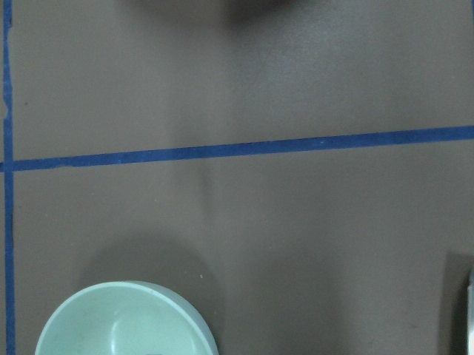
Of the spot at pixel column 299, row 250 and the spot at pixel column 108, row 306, the spot at pixel column 108, row 306 is higher.
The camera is 0.27 meters above the table.
